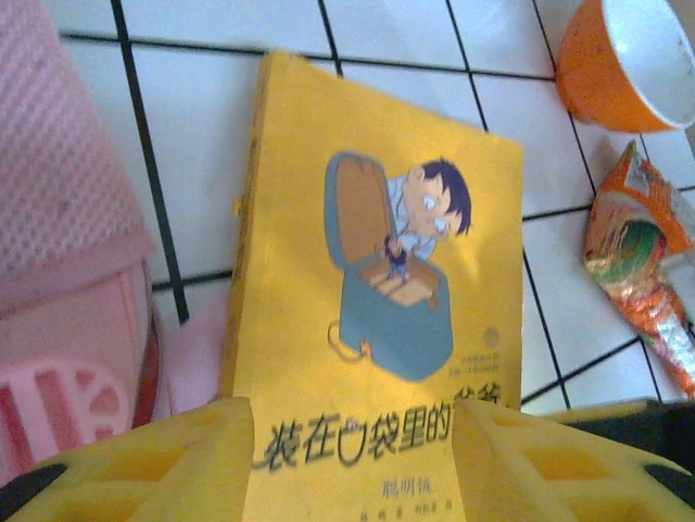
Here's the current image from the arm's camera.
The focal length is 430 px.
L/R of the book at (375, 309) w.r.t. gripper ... right
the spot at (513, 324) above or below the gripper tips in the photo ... above
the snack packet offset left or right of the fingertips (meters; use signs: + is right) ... 0.190
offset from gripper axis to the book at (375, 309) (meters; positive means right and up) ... [0.011, -0.025]
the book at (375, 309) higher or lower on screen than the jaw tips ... higher
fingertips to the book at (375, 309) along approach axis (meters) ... 0.085
